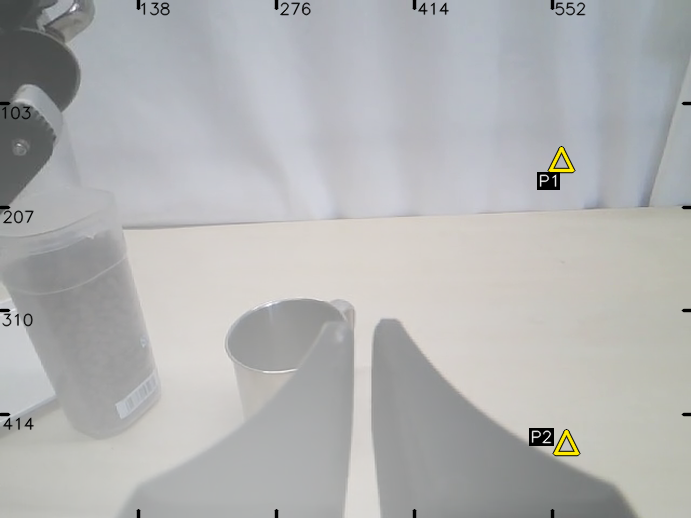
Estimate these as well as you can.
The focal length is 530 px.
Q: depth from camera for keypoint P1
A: 62.2 centimeters
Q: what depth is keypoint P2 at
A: 35.2 centimeters
